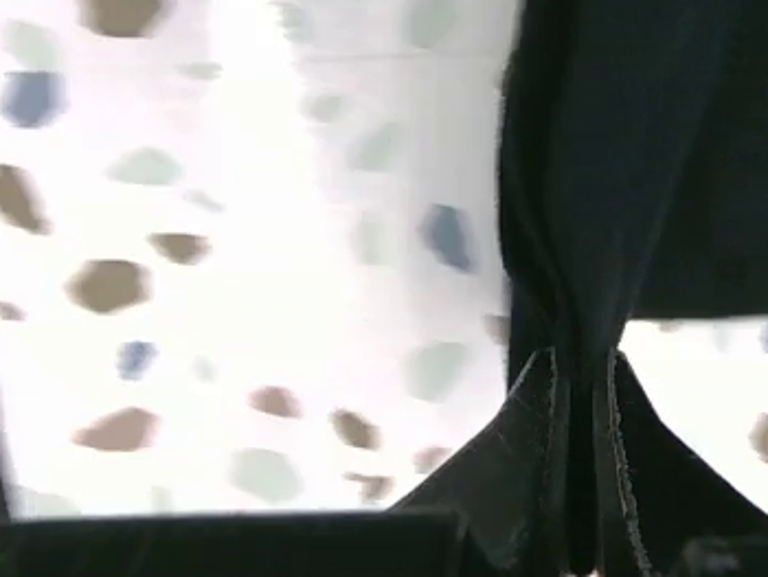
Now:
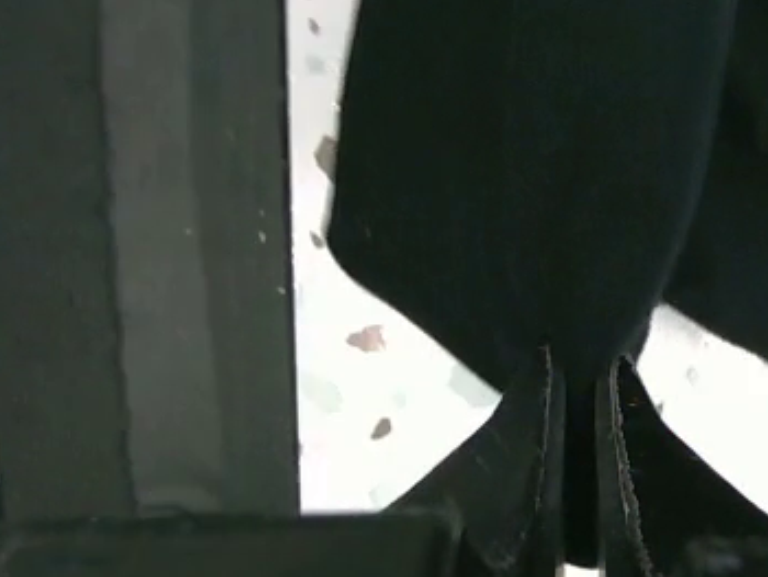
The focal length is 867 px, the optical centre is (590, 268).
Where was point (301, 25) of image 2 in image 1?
out of view
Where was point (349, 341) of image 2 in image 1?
[84, 436]
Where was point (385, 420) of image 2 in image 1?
hidden
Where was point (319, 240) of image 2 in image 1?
[14, 306]
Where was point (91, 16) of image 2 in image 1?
out of view
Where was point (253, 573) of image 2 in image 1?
on the gripper
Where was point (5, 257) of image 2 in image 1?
out of view
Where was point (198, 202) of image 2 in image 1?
out of view
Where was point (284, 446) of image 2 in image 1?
out of view
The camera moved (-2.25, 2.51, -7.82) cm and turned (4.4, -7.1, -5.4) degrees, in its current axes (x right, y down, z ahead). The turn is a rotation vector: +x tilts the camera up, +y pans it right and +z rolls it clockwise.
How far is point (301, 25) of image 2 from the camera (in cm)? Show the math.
In image 1: out of view, so can't triangulate
Depth by eye ~ 30.3 cm
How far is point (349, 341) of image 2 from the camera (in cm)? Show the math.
In image 1: (84, 436)
Lens distortion: small
Without the rotation = (84, 436) rotated by (-4.4, 7.1, 5.4) degrees = (197, 452)
Shift in x = 197 - 349 = -152 px
Pixels from centre = 197 - 590 = -393 px
Depth = (focal length * move right - pixels from centre * move ahead) / shift = (867 * (-2.25) - (-393) * (-7.82)) / (-152) = (-1950.75 - 3073.26) / (-152) = -5024.01 / (-152) = 33.1 cm
